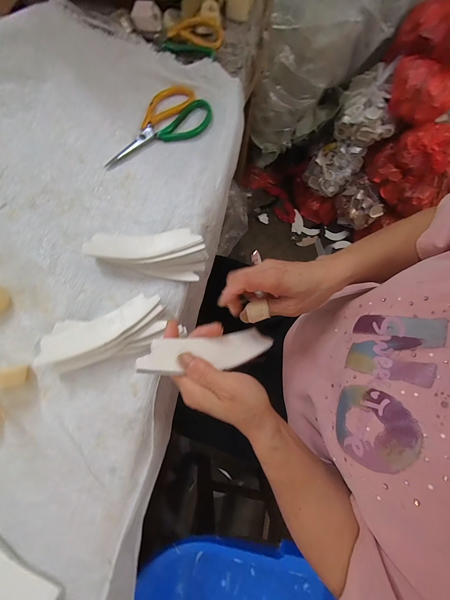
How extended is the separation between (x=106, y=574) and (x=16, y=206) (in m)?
0.498

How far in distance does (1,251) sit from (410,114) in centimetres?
118.5

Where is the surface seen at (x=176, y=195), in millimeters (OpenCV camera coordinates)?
(-75, -163, 382)

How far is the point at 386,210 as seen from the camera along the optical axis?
98.1 cm

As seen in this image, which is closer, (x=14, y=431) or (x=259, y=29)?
(x=14, y=431)

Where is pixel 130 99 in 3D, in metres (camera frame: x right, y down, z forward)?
(-0.166, -0.353, 0.429)

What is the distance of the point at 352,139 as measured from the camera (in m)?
0.904

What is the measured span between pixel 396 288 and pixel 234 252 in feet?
2.968

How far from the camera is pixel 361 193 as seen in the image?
967mm

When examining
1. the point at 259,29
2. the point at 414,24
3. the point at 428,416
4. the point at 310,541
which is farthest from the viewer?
the point at 414,24

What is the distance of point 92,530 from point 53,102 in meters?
0.635

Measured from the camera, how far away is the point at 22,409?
311 mm

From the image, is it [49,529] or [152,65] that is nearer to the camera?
[49,529]

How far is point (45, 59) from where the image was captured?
0.411 meters

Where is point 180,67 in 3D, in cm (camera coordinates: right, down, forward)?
(-7.6, -39.6, 41.5)

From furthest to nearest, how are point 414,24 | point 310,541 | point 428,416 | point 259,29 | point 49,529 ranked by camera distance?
1. point 414,24
2. point 259,29
3. point 49,529
4. point 310,541
5. point 428,416

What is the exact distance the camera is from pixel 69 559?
27.6 cm

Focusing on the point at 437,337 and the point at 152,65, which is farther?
the point at 152,65

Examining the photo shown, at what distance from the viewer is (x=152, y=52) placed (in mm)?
421

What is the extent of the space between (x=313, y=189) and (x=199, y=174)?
2.715 ft

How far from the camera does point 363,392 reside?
219 millimetres

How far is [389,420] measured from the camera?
192mm

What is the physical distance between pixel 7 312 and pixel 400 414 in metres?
0.469
